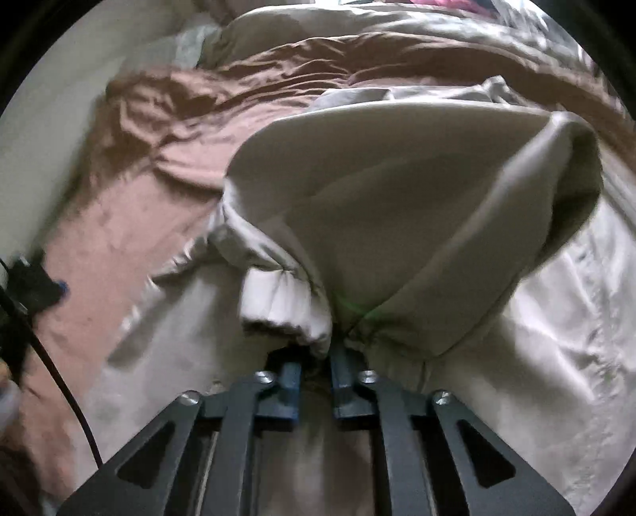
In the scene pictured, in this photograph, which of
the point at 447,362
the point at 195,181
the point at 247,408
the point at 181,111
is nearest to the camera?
the point at 247,408

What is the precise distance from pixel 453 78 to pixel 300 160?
0.454m

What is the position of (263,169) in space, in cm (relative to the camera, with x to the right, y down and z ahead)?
(-2.5, -4.7, 10.9)

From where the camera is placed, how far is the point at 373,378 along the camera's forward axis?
8.3 cm

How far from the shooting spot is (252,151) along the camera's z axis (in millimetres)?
108

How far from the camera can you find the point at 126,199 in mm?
305

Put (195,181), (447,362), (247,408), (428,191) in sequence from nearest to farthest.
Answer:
(247,408) → (428,191) → (447,362) → (195,181)

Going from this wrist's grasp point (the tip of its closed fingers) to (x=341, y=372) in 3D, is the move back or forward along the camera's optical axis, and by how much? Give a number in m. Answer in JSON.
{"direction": "back", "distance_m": 0.038}

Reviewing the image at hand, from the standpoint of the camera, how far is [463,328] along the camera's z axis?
0.331 ft

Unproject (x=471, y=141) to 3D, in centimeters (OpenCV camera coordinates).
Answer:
(5.9, -4.9, 7.3)

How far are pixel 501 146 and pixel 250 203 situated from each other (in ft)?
0.370

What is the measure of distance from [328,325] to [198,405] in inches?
2.47

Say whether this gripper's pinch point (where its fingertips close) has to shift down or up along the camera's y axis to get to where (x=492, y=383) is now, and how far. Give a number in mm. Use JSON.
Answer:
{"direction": "down", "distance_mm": 27}

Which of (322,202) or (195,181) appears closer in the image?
(322,202)

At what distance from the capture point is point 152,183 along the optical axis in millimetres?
310

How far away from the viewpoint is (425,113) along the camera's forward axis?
0.076 metres

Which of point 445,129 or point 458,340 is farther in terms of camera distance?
point 458,340

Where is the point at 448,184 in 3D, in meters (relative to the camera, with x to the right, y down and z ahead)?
(0.052, -0.034, 0.085)

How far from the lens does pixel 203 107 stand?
373 millimetres

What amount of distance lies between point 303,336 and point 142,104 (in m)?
0.596

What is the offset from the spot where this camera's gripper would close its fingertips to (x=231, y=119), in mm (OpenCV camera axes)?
(-146, -294, 226)

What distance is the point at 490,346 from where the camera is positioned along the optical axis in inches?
4.54

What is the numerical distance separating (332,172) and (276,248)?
0.041m

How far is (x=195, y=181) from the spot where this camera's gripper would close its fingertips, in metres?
0.251

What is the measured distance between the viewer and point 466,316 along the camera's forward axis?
9.8cm

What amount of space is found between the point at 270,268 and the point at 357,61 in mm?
493

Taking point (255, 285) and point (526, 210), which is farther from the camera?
point (255, 285)
